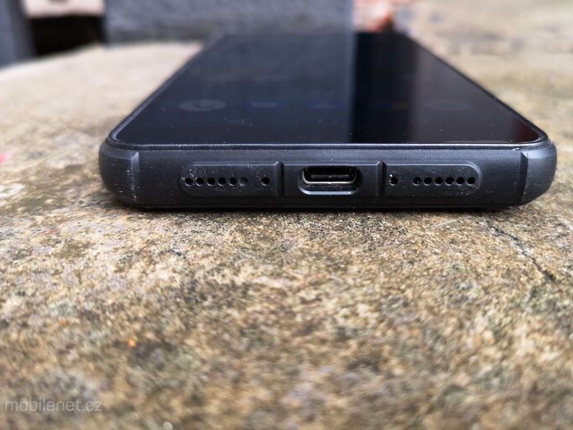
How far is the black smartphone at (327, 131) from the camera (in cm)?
15.9
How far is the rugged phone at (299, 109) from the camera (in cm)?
15.9
